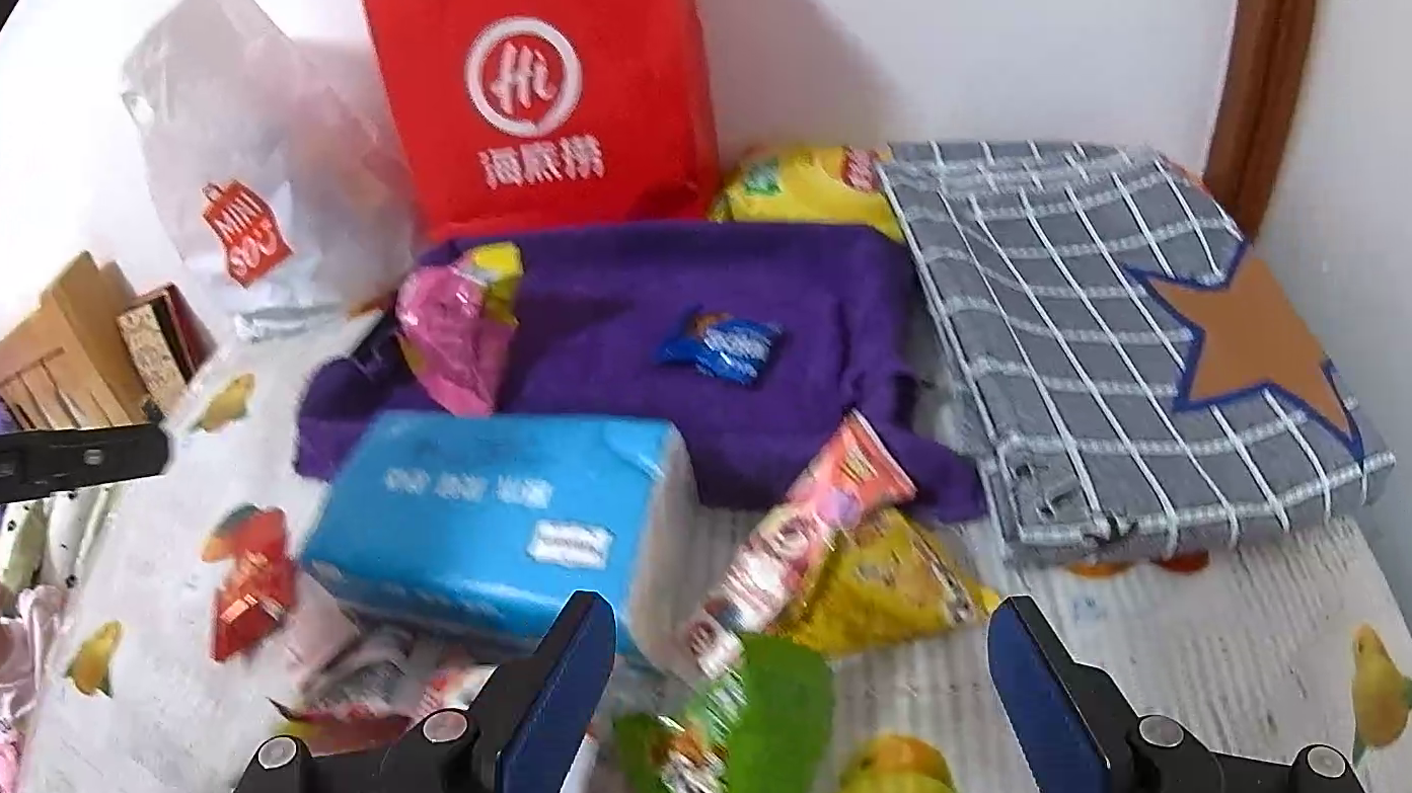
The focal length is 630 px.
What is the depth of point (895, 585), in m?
0.204
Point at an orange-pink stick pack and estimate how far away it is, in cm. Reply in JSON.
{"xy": [798, 542], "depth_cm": 22.9}
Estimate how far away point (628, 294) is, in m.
0.399
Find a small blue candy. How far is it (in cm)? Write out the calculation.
Location: (722, 347)
Edge pixels: (675, 334), (771, 359)
Size in pixels = sqrt((771 - 675)^2 + (359 - 334)^2) = 99 px
True size: about 5.7 cm
Distance = focal length * true size / size in pixels = 630 * 5.7 / 99 = 36.3 cm
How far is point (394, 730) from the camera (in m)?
0.168
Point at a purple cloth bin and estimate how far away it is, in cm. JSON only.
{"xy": [625, 338], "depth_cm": 36.6}
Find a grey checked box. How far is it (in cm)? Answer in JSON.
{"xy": [1122, 338], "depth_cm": 32.4}
